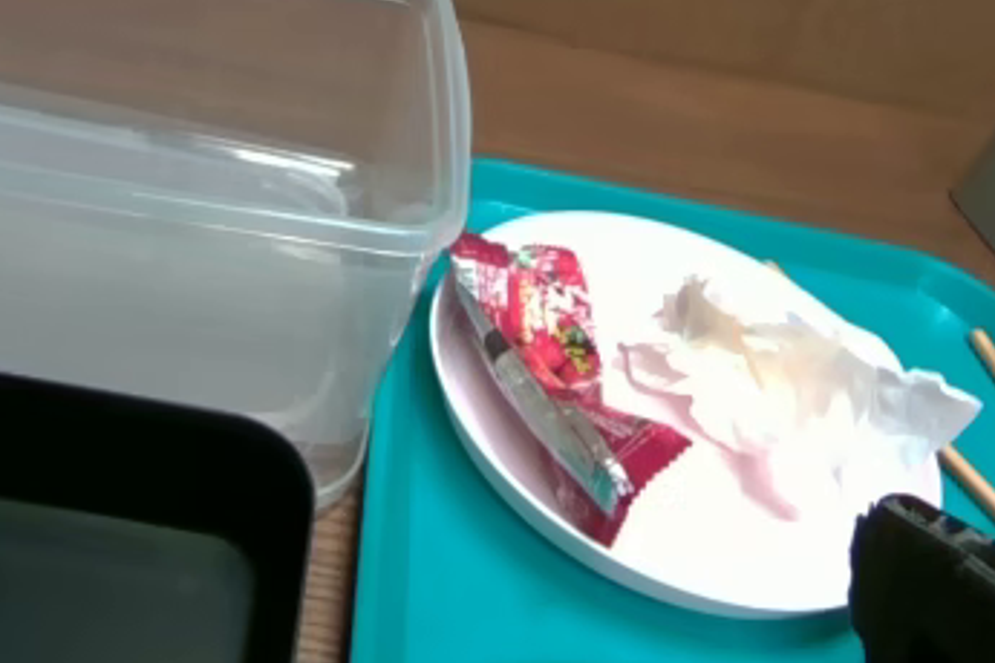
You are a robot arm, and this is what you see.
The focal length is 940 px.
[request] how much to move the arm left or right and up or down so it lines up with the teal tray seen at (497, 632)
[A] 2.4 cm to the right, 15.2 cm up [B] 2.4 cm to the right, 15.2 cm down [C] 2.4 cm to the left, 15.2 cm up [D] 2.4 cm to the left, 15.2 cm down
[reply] [B] 2.4 cm to the right, 15.2 cm down
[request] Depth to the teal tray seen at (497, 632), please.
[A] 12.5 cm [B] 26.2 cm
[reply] [B] 26.2 cm
